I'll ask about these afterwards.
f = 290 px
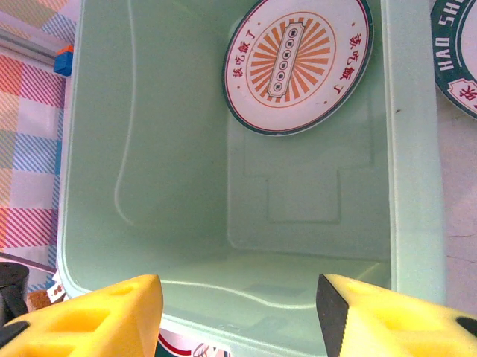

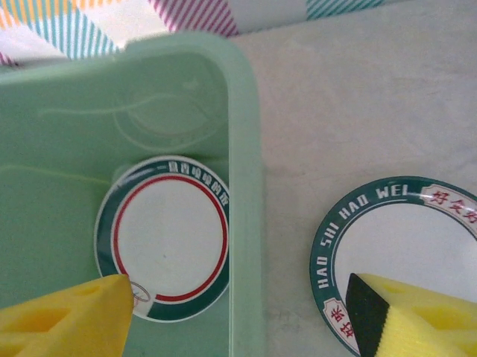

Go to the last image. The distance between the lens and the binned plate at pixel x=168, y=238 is three hundred thirty-seven millimetres.
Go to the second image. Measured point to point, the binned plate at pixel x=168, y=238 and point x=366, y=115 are two hundred sixty millimetres apart.
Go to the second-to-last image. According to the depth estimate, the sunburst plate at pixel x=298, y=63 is three hundred twenty-seven millimetres from the camera.
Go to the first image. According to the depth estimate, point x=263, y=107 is three hundred forty-seven millimetres from the camera.
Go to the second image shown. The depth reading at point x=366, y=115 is three hundred sixteen millimetres.
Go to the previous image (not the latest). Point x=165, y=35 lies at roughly three hundred nineteen millimetres from the camera.
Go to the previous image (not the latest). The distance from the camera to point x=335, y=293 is seventy-seven millimetres.
